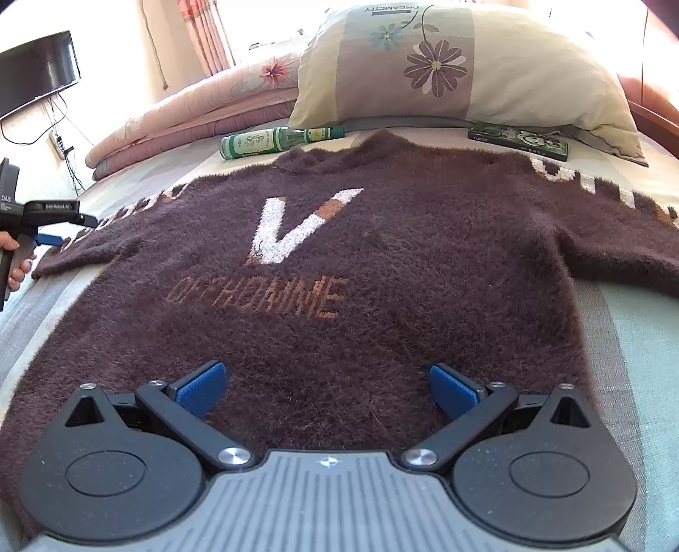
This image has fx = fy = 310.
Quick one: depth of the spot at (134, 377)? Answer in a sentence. The photo places the spot at (134, 377) at a depth of 0.173 meters.
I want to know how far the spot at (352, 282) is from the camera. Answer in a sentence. The distance from the camera to the spot at (352, 282) is 0.197 meters.
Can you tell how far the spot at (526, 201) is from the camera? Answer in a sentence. The distance between the camera and the spot at (526, 201) comes out to 0.215 meters.
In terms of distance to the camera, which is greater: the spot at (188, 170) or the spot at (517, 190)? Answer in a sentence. Depth comparison of the spot at (188, 170) and the spot at (517, 190): the farther is the spot at (188, 170).
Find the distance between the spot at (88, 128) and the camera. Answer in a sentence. Looking through the camera, the spot at (88, 128) is about 1.398 meters away.
